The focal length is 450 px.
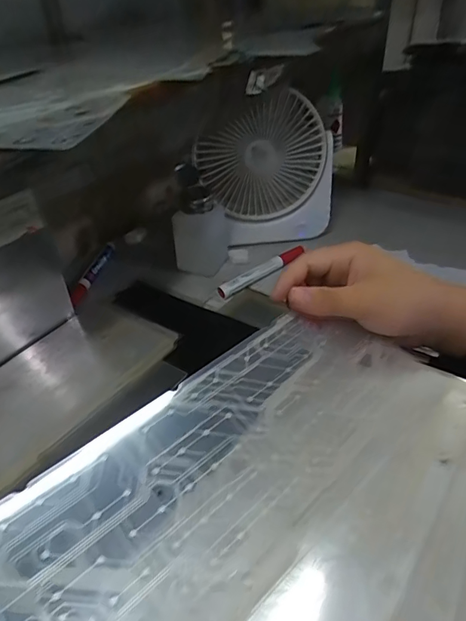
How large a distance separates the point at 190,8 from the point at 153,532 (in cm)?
79.3

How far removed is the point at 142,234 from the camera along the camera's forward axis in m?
0.665

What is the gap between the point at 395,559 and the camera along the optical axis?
0.234 meters

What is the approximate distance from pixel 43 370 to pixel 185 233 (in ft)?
0.737

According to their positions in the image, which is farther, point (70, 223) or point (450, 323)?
point (70, 223)

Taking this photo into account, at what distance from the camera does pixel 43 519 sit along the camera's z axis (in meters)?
0.231

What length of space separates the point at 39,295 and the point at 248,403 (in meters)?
0.285

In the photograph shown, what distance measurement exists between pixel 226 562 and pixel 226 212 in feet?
1.465

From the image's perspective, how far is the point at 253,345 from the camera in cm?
32.2

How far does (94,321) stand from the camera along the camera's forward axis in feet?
1.639

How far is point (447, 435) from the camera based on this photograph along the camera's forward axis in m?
0.290

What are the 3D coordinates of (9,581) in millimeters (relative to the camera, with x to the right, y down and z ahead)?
(-106, 129, 212)

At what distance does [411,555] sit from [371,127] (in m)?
0.791

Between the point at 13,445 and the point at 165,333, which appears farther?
the point at 165,333

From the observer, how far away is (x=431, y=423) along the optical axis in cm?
29.9

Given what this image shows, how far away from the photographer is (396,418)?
299mm

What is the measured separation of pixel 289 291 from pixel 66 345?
26.4 centimetres

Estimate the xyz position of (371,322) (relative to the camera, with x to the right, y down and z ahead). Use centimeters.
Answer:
(10.5, 0.9, 34.1)

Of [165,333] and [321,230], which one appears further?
[321,230]

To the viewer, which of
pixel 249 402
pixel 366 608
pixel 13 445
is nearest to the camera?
pixel 366 608

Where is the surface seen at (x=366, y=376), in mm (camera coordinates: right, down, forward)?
(97, 48, 324)

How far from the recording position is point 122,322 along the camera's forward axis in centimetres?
49.4

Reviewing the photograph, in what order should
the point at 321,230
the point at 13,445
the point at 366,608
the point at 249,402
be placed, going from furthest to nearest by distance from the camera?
the point at 321,230 > the point at 13,445 > the point at 249,402 > the point at 366,608
